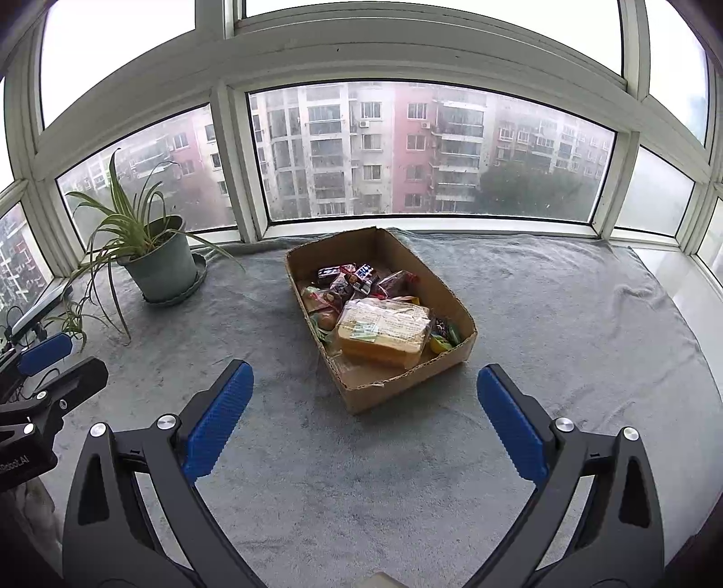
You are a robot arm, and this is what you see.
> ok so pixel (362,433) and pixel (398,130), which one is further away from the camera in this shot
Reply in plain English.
Looking at pixel (362,433) and pixel (398,130), the one further back is pixel (398,130).
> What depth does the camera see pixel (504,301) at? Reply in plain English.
The camera depth at pixel (504,301) is 15.8 inches.
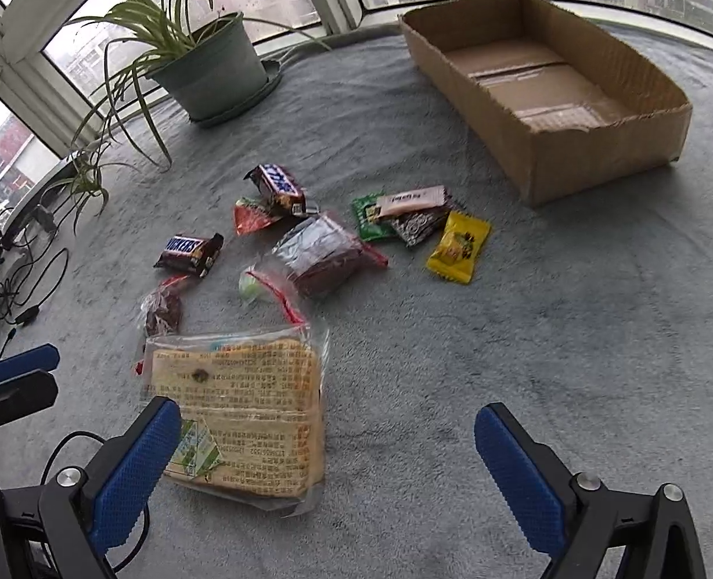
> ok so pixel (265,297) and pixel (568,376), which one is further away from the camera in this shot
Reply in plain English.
Looking at pixel (265,297) and pixel (568,376), the one further back is pixel (265,297).
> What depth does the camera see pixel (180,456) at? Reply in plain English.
The camera depth at pixel (180,456) is 6.6 inches.
